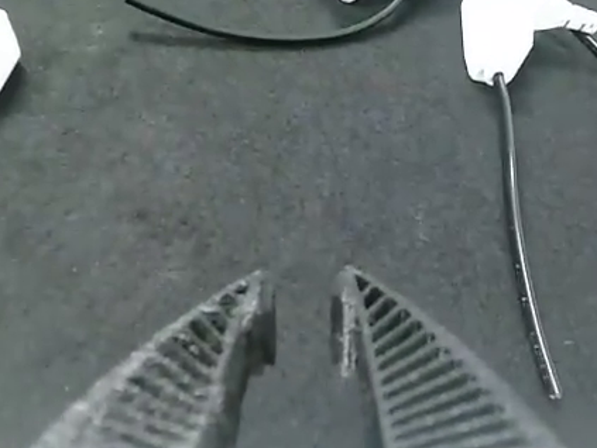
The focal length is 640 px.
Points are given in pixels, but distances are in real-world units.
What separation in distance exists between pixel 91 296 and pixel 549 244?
0.149 metres

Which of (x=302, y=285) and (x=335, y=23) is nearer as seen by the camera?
(x=302, y=285)

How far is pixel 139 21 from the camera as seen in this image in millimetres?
238

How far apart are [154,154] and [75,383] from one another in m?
0.075

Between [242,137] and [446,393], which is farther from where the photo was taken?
[242,137]

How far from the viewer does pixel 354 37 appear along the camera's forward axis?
253mm

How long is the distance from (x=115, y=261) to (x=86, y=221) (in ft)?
0.052

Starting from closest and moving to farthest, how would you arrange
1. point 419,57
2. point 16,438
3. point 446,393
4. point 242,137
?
1. point 446,393
2. point 16,438
3. point 242,137
4. point 419,57

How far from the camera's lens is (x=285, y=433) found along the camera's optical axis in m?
0.177

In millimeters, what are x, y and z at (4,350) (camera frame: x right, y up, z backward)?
(-77, -33, -176)

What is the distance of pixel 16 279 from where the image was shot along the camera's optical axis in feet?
0.609

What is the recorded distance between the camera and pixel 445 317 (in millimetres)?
200

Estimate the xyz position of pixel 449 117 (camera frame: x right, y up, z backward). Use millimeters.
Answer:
(58, 41, -240)

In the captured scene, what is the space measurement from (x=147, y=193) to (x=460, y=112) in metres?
0.121

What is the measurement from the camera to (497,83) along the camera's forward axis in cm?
24.8

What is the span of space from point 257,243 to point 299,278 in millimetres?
17

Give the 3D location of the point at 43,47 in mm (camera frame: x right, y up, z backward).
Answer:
(-89, 62, -225)

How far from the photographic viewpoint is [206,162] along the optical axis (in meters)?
0.213

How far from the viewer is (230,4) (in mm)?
250

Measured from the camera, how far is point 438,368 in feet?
0.335

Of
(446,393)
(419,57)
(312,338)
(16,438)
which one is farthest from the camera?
(419,57)

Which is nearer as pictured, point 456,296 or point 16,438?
point 16,438

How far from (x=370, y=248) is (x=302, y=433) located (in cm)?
6.1
